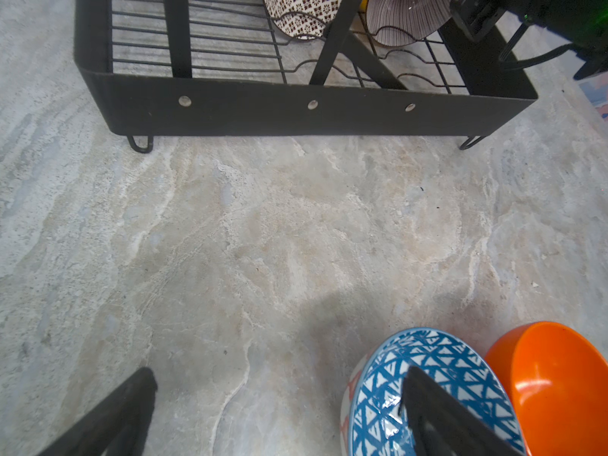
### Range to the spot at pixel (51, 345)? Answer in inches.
around 5.7 inches

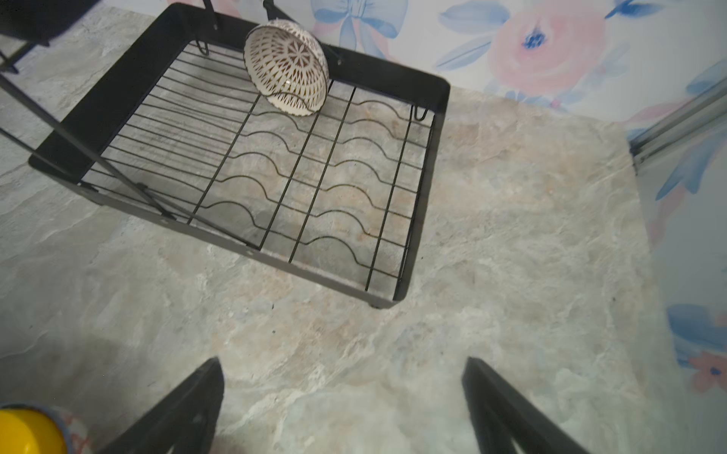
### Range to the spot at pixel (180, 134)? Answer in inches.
around 14.3 inches

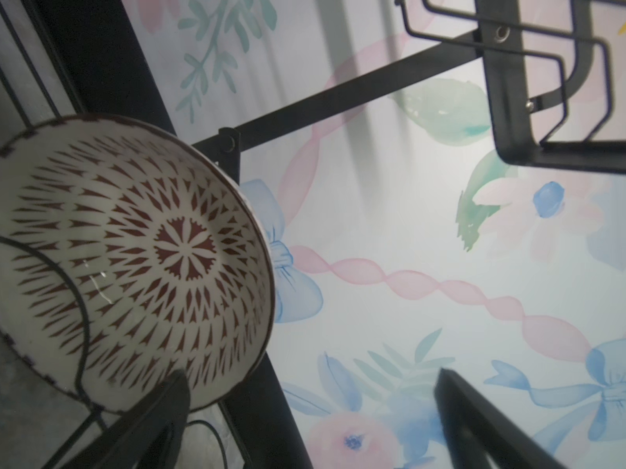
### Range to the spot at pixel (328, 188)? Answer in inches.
around 9.3 inches

